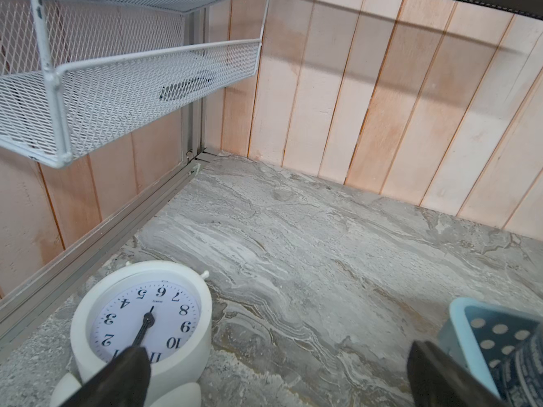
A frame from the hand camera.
Can you tell how far the spot at pixel 244,195 is from the camera? No need to be exact.
About 39 centimeters
What's the z-distance of the spot at pixel 464,233 from the camera? No need to be exact.
About 40 centimeters
Tell me the distance from the camera to the spot at pixel 199,24. No need to be exact.
About 40 centimeters
